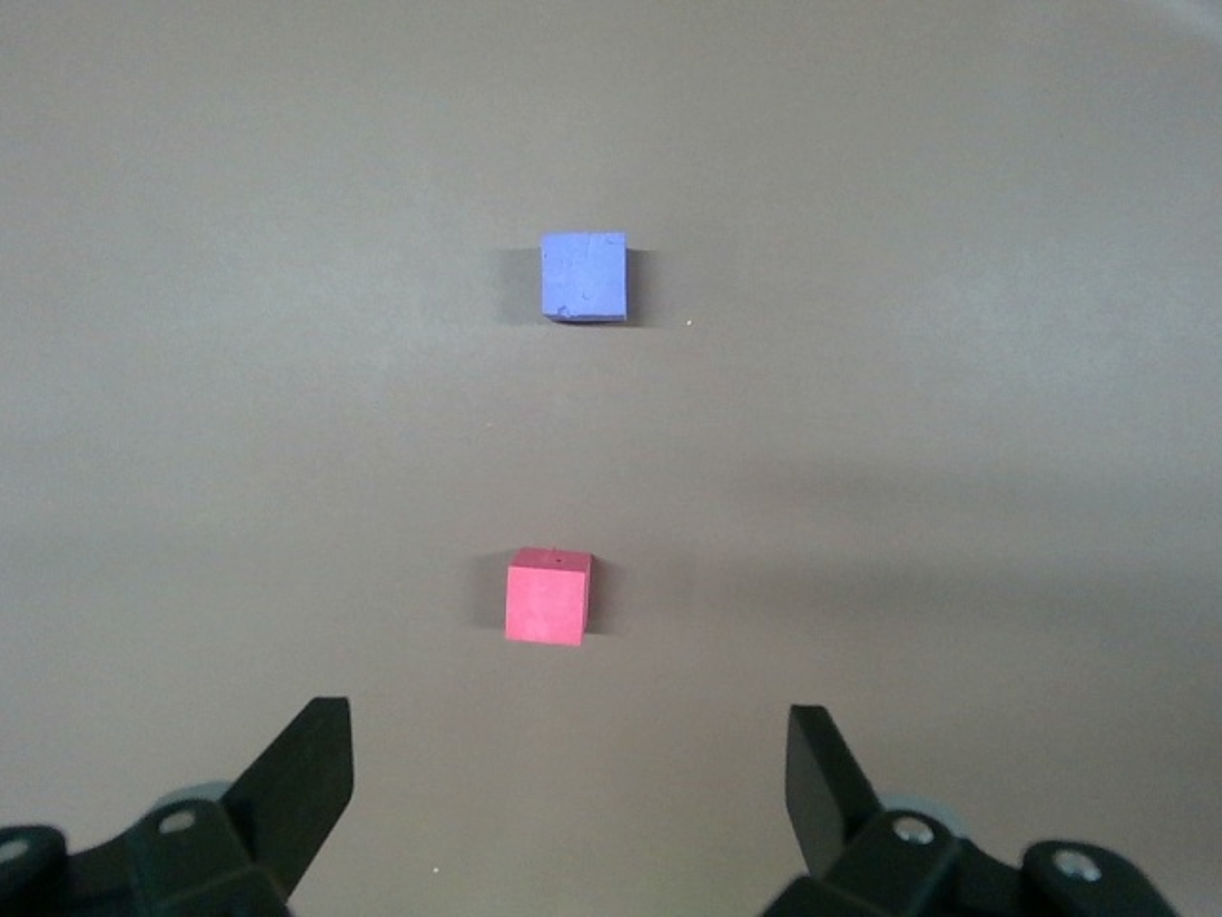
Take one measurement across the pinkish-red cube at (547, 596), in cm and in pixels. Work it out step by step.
Actual size ≈ 6.3 cm
Endpoints: (507, 593), (588, 599)
Size in pixels = sqrt((588 - 507)^2 + (599 - 593)^2) = 81 px
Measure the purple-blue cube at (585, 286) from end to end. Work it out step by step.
Actual size ≈ 6.4 cm
Endpoints: (585, 232), (585, 321)
Size in pixels = 321 - 232 = 89 px
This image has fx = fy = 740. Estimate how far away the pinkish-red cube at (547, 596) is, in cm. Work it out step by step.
Distance = focal length * actual size / size in pixels = 740 * 6.3 / 81 = 57.6 cm
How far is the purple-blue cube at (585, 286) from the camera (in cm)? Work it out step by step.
Distance = focal length * actual size / size in pixels = 740 * 6.4 / 89 = 53.2 cm
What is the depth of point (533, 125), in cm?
58.0
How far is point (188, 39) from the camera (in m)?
0.579
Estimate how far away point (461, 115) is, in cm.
58.1
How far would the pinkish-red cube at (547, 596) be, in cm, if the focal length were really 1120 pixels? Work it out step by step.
Distance = focal length * actual size / size in pixels = 1120 * 6.3 / 81 = 87.1 cm
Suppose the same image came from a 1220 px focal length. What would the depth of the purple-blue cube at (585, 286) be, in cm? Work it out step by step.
Distance = focal length * actual size / size in pixels = 1220 * 6.4 / 89 = 87.7 cm
